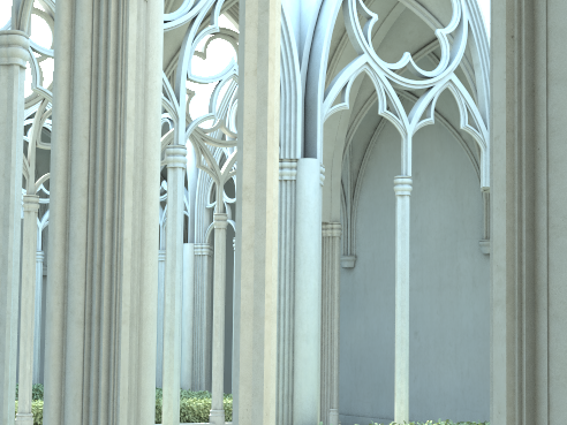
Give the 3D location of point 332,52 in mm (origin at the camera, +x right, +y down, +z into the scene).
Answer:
(822, -2710, 17649)

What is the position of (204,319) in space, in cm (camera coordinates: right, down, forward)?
(-169, 229, 2164)

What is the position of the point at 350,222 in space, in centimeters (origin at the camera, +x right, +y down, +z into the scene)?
(159, 26, 2442)

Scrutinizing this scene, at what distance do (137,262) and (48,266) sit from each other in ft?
1.63

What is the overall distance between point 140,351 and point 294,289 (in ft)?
20.7

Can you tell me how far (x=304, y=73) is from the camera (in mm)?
12665

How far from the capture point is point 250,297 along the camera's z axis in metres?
4.40

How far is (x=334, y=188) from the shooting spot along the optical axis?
1824 cm

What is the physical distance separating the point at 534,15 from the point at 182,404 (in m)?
14.6

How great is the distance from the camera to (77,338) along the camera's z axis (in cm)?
558

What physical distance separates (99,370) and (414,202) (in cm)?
1767

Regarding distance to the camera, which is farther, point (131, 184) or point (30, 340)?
point (30, 340)

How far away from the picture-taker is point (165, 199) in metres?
23.6

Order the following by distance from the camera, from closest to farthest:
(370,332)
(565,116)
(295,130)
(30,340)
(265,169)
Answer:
(565,116), (265,169), (295,130), (30,340), (370,332)

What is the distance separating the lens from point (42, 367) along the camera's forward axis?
2809cm

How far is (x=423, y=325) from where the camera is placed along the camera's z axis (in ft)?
72.6

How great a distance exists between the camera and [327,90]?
12.8m

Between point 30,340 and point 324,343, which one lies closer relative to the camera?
point 30,340

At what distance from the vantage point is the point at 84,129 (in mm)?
5741

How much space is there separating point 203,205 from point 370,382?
5.68 m

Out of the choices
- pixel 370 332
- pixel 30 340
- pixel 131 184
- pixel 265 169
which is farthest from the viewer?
pixel 370 332

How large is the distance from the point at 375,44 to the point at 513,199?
1514cm

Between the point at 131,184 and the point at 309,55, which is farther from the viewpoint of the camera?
the point at 309,55
